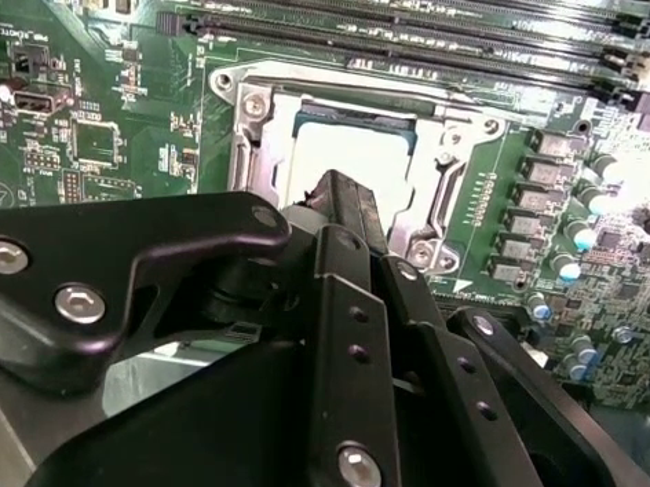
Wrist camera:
Measured from the camera, pixel (x=547, y=196) is 20.0 cm away.
In this image, pixel (x=68, y=85) is behind pixel (x=19, y=231) by roughly 11.0 cm.
Pixel (x=317, y=102) lies at roughly 18.4 cm from the camera.
The camera sees pixel (x=585, y=442) at a depth of 9.9 cm.
From the viewpoint of this photo, pixel (x=382, y=112) is 18.6 cm away.
Pixel (x=475, y=172) lies at roughly 20.2 cm from the camera.
